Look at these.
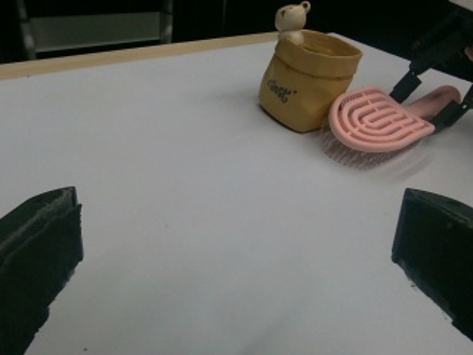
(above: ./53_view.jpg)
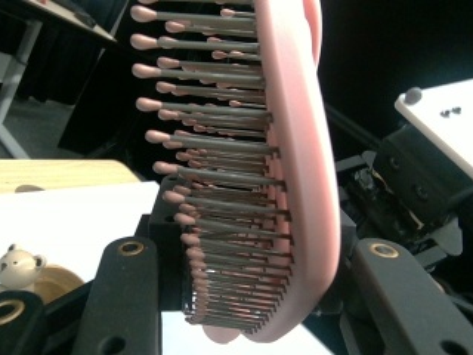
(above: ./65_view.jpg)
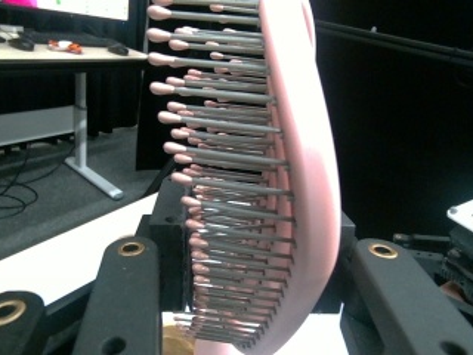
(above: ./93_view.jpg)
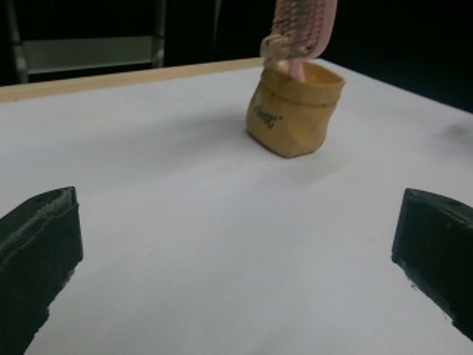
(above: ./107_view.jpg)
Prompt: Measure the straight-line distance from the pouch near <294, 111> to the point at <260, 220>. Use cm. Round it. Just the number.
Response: 11

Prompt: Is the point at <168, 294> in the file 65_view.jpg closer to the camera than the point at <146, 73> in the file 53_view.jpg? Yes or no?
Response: Yes

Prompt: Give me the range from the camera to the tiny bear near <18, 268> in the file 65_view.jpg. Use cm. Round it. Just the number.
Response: 20

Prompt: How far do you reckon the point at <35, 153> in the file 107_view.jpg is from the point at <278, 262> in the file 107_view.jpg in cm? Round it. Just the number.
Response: 22

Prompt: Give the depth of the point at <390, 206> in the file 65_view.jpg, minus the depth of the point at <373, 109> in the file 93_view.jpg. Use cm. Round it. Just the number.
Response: -99

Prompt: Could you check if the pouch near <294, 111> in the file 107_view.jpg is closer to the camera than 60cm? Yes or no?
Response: Yes

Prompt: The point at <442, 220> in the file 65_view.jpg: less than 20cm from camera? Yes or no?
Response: Yes

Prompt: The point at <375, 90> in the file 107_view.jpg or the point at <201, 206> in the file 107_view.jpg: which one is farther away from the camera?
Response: point at <375, 90> in the file 107_view.jpg

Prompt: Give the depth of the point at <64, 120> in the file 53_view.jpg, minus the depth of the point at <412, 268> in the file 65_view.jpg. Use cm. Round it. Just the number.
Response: 20

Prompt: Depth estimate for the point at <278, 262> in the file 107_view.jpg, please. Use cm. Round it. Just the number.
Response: 21

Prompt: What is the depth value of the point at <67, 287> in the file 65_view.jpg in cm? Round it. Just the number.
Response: 24

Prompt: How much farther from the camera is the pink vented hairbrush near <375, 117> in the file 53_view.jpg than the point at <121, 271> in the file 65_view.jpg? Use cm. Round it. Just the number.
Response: 24

